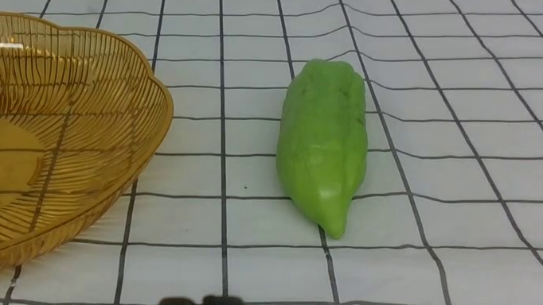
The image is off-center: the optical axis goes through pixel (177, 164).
Give the position of the cucumber in the camera frame (x right, y down, z forward), in mm. Answer: (72, -16, 355)
